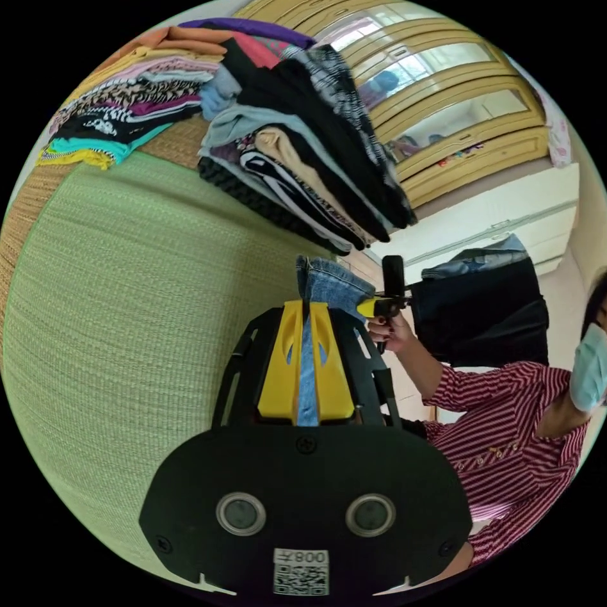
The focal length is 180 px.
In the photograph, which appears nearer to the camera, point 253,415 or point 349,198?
point 253,415

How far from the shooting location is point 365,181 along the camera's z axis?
239 mm

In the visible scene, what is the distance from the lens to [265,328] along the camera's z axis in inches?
3.91

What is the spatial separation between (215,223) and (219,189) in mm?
98

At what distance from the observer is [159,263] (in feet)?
0.720

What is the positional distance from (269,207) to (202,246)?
0.521ft

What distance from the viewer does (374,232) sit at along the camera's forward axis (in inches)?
14.54

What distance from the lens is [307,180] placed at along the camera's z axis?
26.0cm

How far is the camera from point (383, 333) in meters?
0.337

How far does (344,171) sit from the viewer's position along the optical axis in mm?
229

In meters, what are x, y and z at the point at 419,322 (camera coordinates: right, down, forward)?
(0.571, 0.088, 0.774)

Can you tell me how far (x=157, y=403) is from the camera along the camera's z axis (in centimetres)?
17.0

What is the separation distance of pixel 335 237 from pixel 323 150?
21.2 cm

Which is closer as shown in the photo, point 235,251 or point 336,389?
point 336,389

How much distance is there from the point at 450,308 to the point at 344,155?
76.8cm

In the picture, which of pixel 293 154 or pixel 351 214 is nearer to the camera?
pixel 293 154

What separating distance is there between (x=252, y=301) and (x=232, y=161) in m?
0.249

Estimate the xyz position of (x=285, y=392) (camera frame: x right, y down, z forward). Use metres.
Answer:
(-0.007, 0.036, 0.068)

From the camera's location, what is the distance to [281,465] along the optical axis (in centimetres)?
3.9

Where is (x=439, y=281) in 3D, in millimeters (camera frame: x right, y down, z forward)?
(628, -108, 690)

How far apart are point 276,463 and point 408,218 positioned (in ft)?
1.338

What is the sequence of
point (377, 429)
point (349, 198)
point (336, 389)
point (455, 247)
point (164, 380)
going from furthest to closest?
point (455, 247)
point (349, 198)
point (164, 380)
point (336, 389)
point (377, 429)

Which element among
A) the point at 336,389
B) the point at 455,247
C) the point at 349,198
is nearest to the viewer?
the point at 336,389
